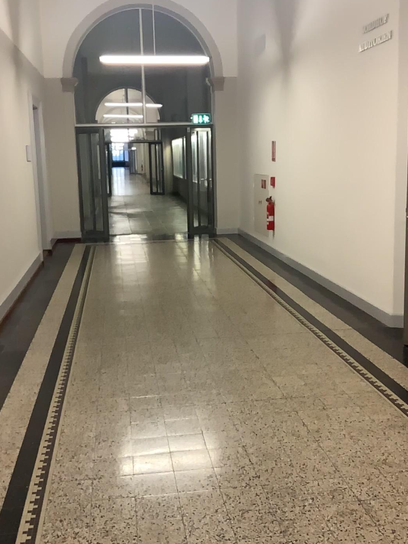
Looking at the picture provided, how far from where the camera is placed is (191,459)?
3.28 meters

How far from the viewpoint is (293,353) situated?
4.90 m

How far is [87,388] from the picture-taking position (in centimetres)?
425

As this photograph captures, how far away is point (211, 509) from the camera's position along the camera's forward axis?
9.26ft

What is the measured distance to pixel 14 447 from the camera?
3.43m

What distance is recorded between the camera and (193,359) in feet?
15.8

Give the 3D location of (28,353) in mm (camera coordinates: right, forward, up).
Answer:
(-1372, 4942, -636)

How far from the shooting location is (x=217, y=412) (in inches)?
152

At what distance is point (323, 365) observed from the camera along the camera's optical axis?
15.2 ft

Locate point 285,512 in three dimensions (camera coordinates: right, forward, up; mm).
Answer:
(354, 2793, -1048)

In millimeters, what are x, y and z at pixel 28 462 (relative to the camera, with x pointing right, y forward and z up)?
(-902, 3273, -979)

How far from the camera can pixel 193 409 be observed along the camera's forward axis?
3.91 m
